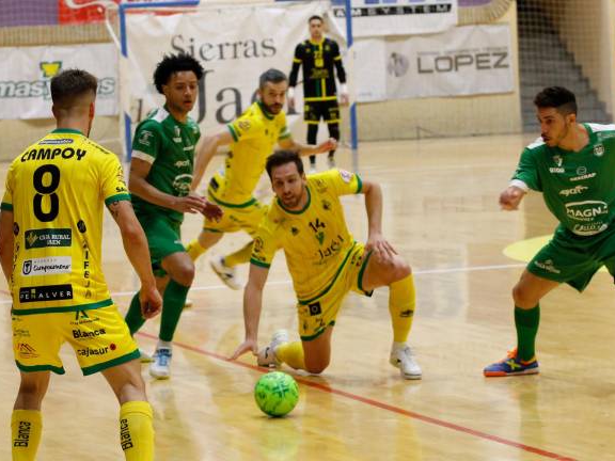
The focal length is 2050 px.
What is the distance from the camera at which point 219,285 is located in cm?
1823

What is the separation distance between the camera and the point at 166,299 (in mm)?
12864

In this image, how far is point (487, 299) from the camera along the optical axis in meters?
15.7

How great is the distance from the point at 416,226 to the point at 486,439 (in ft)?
44.0

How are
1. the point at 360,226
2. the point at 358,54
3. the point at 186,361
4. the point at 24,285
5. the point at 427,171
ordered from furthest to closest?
1. the point at 358,54
2. the point at 427,171
3. the point at 360,226
4. the point at 186,361
5. the point at 24,285

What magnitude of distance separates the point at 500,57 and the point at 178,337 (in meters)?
33.6

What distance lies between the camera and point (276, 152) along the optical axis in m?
11.6

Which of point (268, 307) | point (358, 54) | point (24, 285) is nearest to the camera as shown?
point (24, 285)

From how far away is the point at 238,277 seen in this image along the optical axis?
683 inches

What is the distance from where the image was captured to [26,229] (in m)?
7.99

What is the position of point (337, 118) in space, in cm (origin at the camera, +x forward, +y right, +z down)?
(3490, 52, -190)

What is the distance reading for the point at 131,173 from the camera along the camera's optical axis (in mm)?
12703

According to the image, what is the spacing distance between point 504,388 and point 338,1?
113 ft

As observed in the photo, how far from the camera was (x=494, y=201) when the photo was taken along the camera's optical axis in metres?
26.2

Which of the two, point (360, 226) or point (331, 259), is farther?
point (360, 226)

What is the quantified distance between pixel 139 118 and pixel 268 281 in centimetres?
2064

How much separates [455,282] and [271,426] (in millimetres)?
6953

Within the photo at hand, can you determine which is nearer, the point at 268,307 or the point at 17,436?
the point at 17,436

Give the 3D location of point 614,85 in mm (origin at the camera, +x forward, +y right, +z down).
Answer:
(47870, 7160, -3375)

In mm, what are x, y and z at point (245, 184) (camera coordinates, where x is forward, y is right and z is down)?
(17442, -530, -394)

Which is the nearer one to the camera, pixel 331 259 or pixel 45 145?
pixel 45 145

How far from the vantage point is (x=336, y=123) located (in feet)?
113

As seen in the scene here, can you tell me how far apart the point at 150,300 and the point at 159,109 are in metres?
4.78
